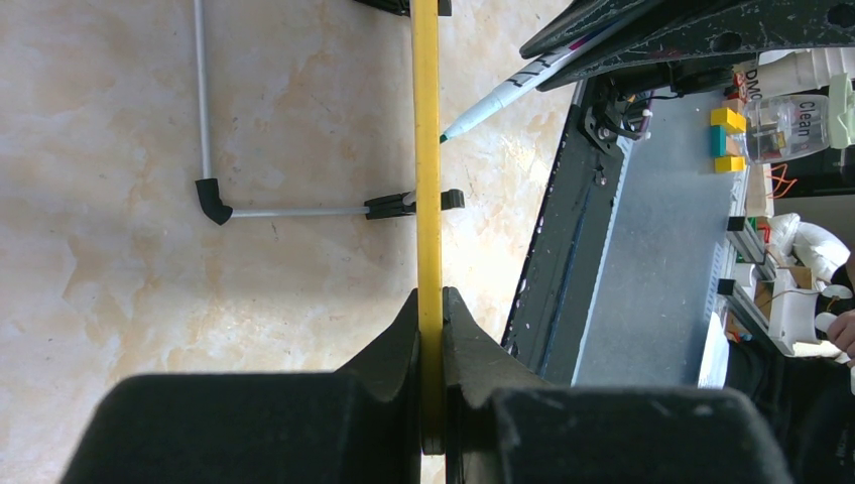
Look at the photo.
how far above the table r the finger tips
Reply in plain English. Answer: I'd estimate 14.7cm.
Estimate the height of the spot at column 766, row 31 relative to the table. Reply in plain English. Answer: It's 22.3cm up.
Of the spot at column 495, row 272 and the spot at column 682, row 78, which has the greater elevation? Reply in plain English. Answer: It's the spot at column 682, row 78.
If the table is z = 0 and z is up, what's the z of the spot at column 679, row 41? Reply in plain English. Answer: Its height is 19.7cm.
